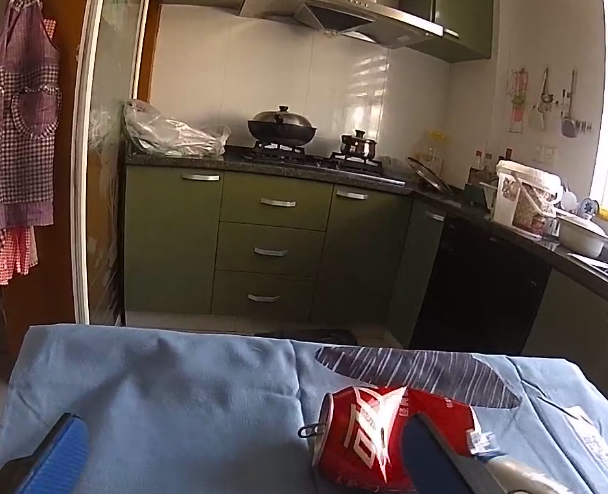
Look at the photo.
From pixel (258,95) to the can at (366,437) it is 2.06 m.
Between the can at (366,437) and pixel (378,49), the one lying at greater depth is pixel (378,49).
Pixel (258,95) is at a depth of 2.04 m.
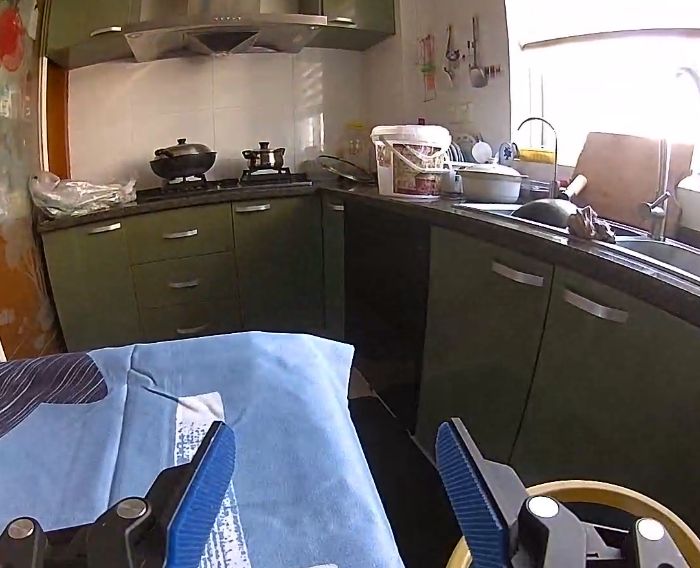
From the yellow-rimmed bin at (581,495) to pixel (333,277) it is 1.53 m.
Between the yellow-rimmed bin at (581,495) and pixel (109,61), the one lying at greater depth is pixel (109,61).
Pixel (140,286) is at a depth of 1.58 m.
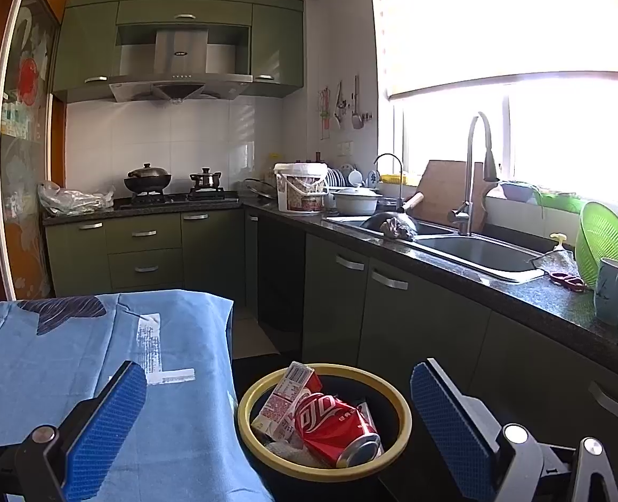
From the yellow-rimmed black bin at (400,435) to the crushed red soda can at (334,427) it is 0.09 m.
Between the crushed red soda can at (334,427) and pixel (221,269), the one lying at greater depth is pixel (221,269).
Pixel (159,37) is at a depth of 1.72 m.
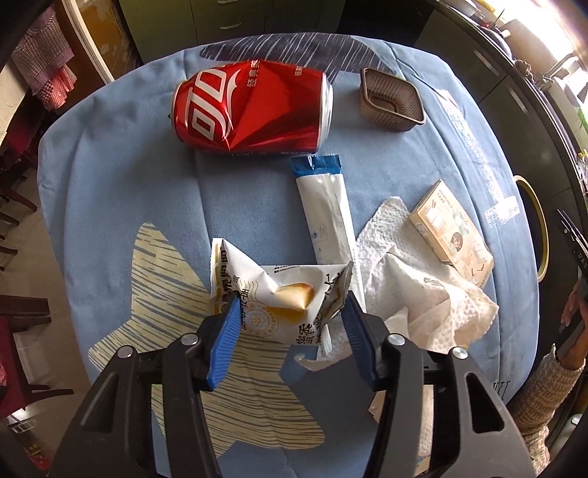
From the long white sachet at (325,213) to the crumpled white snack wrapper at (272,294) it is 0.07 m.
Between the dented red cola can at (250,110) and the crumpled white snack wrapper at (272,294), the one lying at greater depth is the dented red cola can.
The brown plastic tray at (391,99) is at a depth of 0.20 m.
